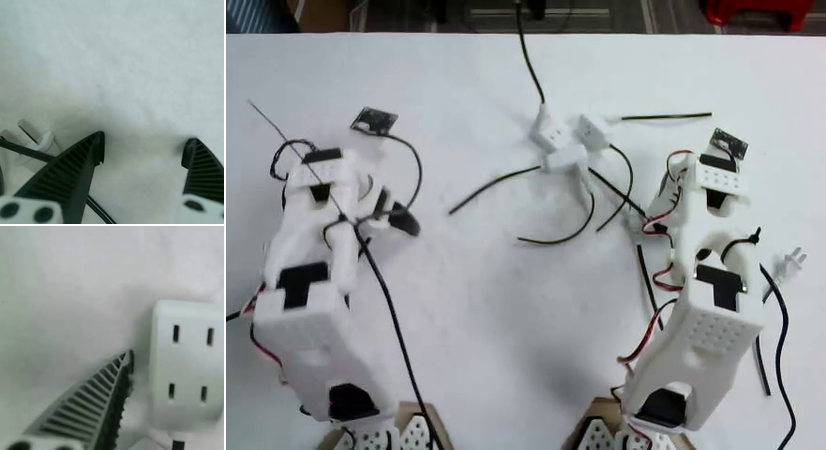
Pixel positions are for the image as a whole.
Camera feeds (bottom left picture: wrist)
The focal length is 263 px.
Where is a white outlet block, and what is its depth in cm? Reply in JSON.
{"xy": [190, 366], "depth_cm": 11.4}
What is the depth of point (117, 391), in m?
0.103
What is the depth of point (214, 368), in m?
0.114
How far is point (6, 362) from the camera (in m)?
0.140
